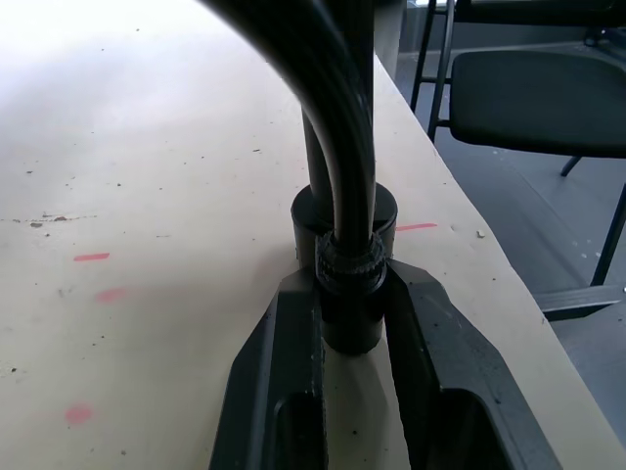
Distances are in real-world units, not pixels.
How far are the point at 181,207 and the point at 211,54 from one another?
13.7 centimetres

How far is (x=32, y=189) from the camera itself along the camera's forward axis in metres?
0.144

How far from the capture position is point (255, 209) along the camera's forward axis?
0.134m

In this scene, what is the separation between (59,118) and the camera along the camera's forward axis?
0.178m

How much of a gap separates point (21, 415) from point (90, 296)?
0.033 metres

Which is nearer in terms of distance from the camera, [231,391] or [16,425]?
[231,391]

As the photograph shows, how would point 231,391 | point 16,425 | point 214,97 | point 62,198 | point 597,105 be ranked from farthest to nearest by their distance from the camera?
point 597,105
point 214,97
point 62,198
point 16,425
point 231,391

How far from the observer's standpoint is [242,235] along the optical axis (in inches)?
4.90

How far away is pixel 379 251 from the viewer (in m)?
0.080

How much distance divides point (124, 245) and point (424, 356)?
3.93 inches

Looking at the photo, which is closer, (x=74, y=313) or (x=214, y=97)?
(x=74, y=313)

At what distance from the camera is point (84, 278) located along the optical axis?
4.47 inches

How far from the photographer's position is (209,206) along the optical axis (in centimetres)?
13.5

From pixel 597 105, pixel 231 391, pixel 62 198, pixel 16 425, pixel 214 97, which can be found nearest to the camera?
pixel 231 391

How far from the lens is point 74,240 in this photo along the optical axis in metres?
0.125

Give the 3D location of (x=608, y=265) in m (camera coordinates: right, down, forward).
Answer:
(0.687, 0.070, 0.889)

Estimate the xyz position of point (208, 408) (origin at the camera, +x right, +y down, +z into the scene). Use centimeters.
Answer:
(-2.3, 3.9, 8.6)

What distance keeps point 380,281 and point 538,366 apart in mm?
46

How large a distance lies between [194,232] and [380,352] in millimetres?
70

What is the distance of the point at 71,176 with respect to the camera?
0.148m

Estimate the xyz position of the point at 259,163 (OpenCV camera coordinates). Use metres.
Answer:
(-0.021, -0.029, 0.152)

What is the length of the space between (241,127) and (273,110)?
0.068ft
